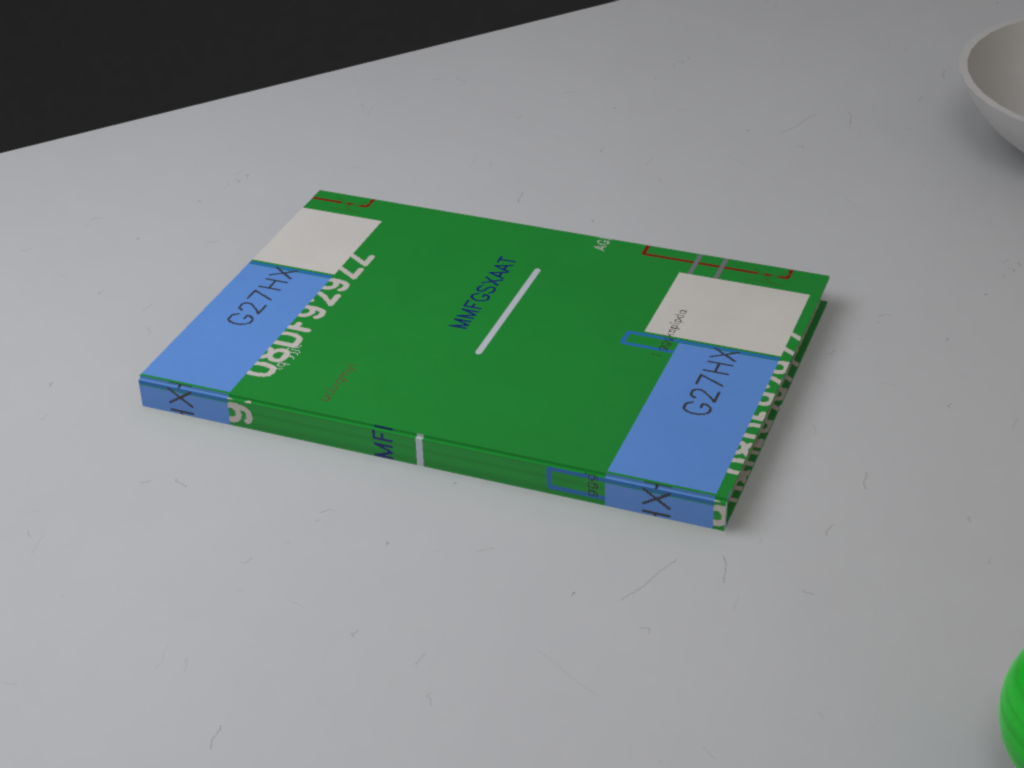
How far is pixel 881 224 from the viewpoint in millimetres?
623

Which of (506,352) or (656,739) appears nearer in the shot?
(656,739)

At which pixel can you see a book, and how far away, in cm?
(502, 354), 54.2 cm

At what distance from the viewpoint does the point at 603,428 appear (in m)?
0.510

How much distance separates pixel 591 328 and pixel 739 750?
168 mm

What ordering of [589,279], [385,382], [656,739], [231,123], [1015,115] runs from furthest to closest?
[231,123] > [1015,115] > [589,279] > [385,382] > [656,739]

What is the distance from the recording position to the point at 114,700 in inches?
17.31

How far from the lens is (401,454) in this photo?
0.515 meters

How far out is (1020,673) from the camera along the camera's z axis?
0.394 m

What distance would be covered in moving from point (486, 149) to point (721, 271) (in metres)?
0.132

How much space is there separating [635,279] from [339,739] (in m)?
0.204

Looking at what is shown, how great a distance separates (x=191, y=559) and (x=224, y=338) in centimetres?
9.2

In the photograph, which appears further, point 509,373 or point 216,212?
point 216,212

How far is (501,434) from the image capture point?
50.9 cm

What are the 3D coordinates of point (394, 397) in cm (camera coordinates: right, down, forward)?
(-3.4, 0.4, 52.5)

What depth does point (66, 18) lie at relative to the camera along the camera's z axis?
2431mm

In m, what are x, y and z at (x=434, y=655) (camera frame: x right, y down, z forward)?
(-0.019, 0.067, 0.450)

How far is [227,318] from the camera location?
0.562m
